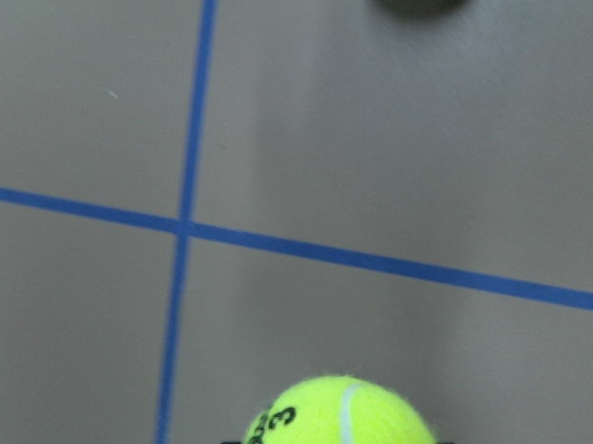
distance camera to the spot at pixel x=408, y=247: 285 millimetres
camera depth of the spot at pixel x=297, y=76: 296 millimetres
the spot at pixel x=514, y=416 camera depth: 275 millimetres
